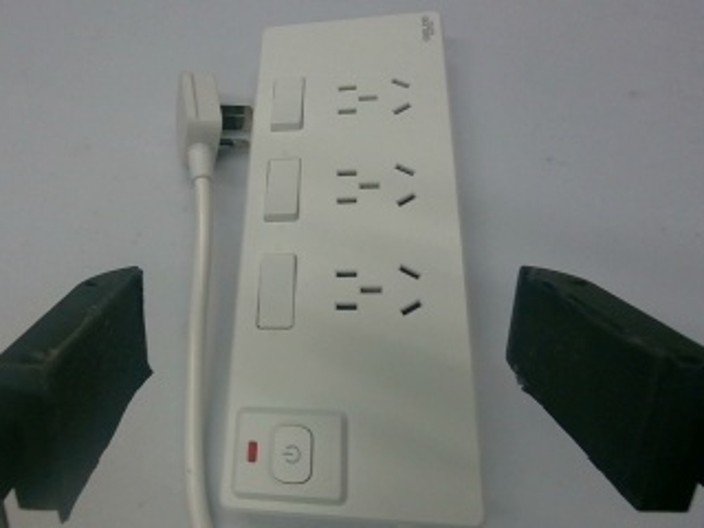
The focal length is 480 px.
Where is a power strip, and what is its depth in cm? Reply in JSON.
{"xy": [353, 427], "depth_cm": 16.1}
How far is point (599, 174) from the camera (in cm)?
20.3
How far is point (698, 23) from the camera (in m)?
0.221
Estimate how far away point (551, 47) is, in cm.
23.0
